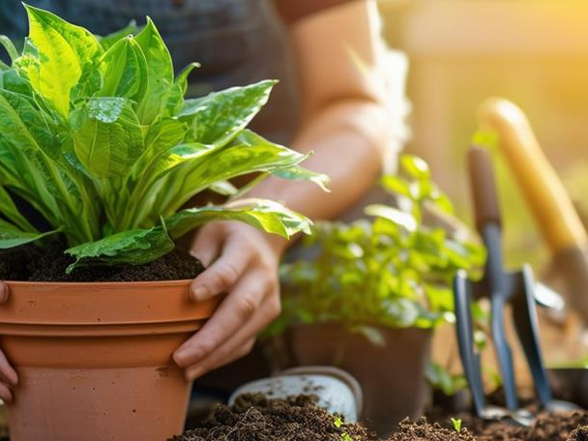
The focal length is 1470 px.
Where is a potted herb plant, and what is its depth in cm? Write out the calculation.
Pixel: (378, 294)
Opposite edges: (363, 418), (421, 160)
Size in the image = sqrt((421 - 363)^2 + (418 - 160)^2) = 264 px
Real size: about 25.1 cm
Depth = focal length * real size / size in the image = 1470 * 25.1 / 264 = 139.8 cm
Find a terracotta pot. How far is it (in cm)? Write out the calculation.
Pixel: (95, 366)
Opposite edges: (18, 377), (214, 311)
Size in the image = sqrt((214 - 18)^2 + (377 - 311)^2) = 207 px
Real size: about 15.8 cm
Depth = focal length * real size / size in the image = 1470 * 15.8 / 207 = 112.2 cm
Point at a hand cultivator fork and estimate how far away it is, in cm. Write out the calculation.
Pixel: (498, 299)
Opposite edges: (477, 147), (514, 421)
Size in the image = sqrt((514 - 477)^2 + (421 - 147)^2) = 276 px
Real size: about 26.3 cm
Depth = focal length * real size / size in the image = 1470 * 26.3 / 276 = 140.1 cm
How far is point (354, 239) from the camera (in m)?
1.378
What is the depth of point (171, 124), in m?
1.080
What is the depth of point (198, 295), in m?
1.130
